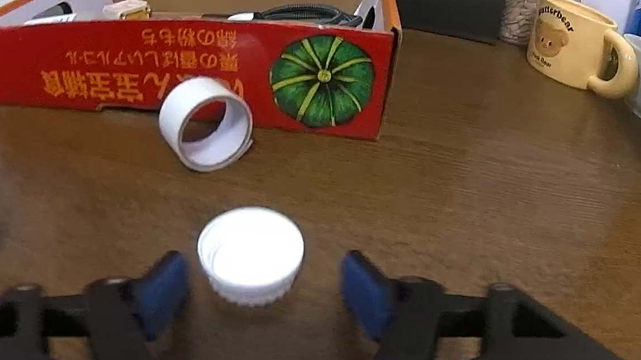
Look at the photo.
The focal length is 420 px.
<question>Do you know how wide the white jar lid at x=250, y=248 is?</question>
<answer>Approximately 3.8 centimetres.</answer>
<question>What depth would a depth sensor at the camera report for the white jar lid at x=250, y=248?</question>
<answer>Approximately 15.1 centimetres.</answer>
